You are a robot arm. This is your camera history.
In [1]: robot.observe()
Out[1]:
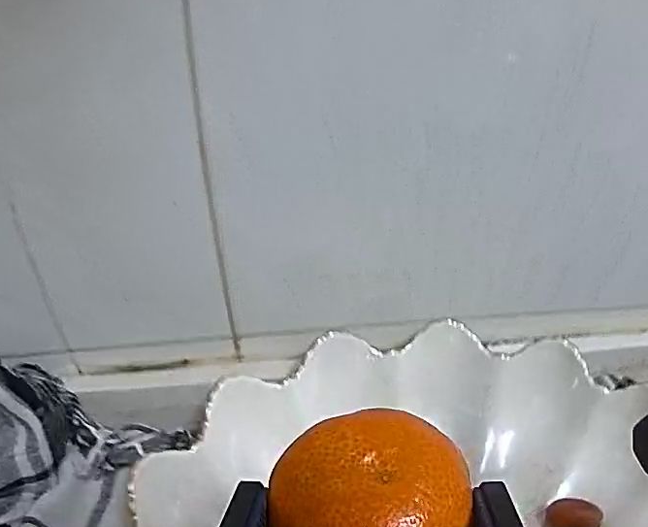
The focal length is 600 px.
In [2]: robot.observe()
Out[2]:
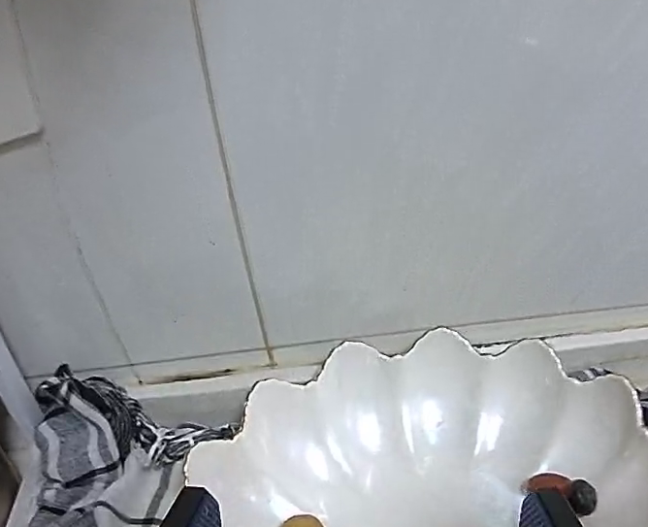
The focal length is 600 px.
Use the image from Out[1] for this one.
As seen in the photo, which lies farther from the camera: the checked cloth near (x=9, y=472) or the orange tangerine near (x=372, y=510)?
The checked cloth

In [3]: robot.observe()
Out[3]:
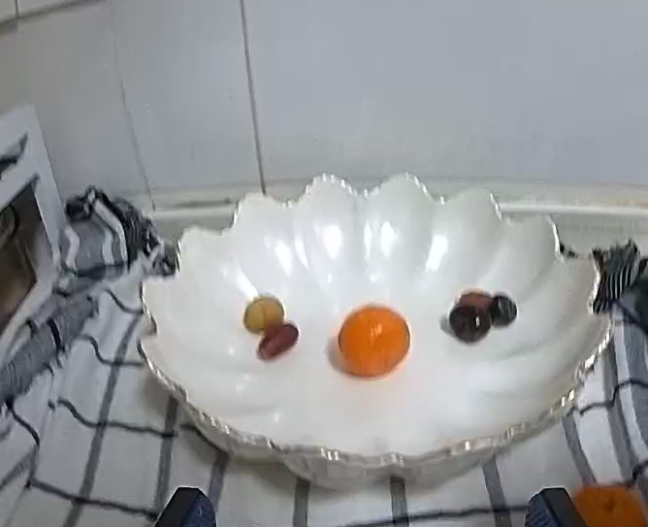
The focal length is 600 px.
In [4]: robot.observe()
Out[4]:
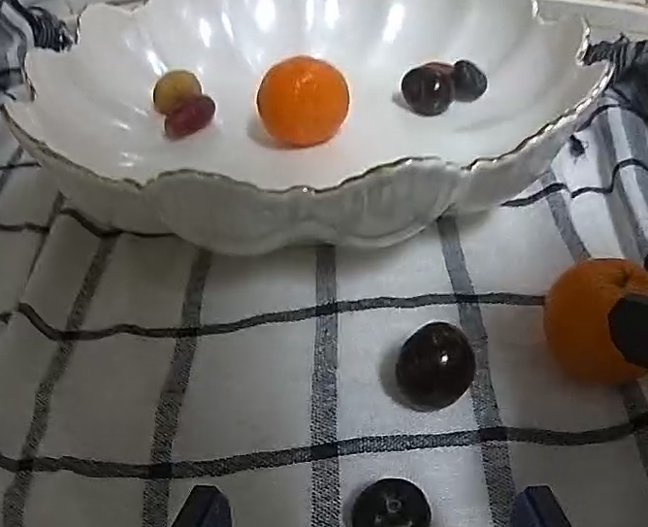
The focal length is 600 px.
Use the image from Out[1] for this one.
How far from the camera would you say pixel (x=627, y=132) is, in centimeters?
~28.0 cm

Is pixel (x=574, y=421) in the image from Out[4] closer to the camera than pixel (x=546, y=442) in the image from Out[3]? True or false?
True

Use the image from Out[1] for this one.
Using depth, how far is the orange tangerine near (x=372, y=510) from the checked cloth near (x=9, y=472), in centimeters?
~26.8 cm

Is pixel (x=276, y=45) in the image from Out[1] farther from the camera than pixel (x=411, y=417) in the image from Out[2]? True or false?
False

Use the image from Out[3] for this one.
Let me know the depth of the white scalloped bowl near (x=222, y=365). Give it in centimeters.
~37.1 cm

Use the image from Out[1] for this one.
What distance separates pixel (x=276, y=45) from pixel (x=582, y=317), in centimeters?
~23.7 cm

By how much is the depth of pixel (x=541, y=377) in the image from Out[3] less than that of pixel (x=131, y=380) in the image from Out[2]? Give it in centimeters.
9.1 cm

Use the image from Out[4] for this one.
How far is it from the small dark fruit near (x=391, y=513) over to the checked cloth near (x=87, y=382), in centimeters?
~12.1 cm

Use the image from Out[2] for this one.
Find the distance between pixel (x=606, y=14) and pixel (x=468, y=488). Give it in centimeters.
~29.6 cm

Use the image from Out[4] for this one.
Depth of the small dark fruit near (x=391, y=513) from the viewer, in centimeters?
~15.1 cm

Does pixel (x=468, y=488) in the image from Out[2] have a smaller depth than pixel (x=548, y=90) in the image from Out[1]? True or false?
False

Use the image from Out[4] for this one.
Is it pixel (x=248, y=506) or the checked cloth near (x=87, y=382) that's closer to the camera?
Pixel (x=248, y=506)

